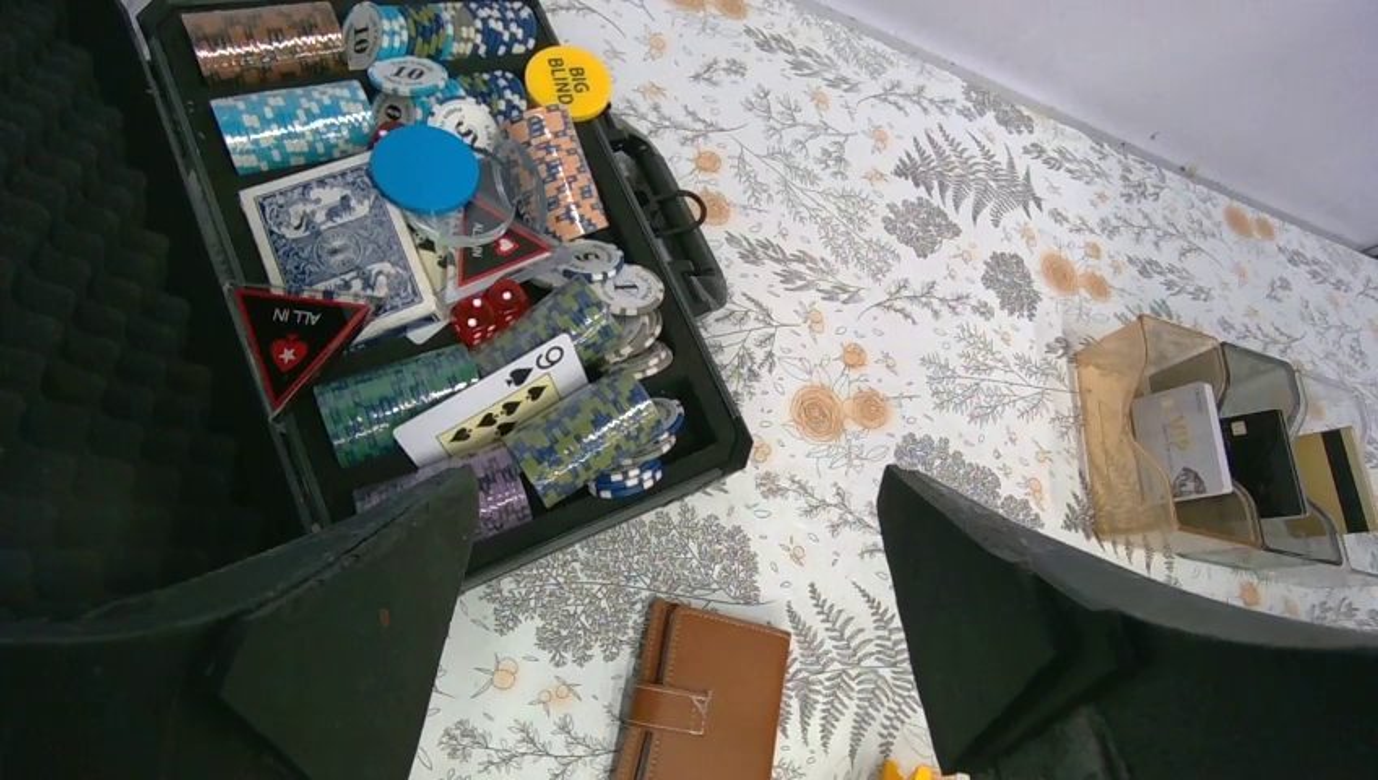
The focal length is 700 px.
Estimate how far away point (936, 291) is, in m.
0.53
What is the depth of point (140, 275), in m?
0.27
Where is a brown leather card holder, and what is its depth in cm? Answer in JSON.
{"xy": [710, 681], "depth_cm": 36.3}
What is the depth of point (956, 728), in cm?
10.9
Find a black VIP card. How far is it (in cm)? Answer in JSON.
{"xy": [1265, 472], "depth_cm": 54.1}
